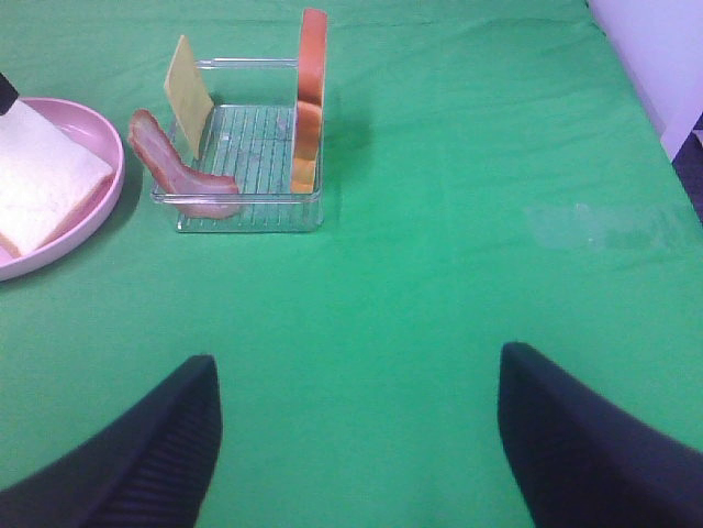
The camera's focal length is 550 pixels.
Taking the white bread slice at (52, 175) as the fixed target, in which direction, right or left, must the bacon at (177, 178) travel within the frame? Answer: Left.
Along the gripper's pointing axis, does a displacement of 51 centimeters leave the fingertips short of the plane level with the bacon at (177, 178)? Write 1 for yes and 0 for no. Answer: 0
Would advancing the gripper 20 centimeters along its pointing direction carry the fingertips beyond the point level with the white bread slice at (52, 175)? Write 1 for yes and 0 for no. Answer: 0
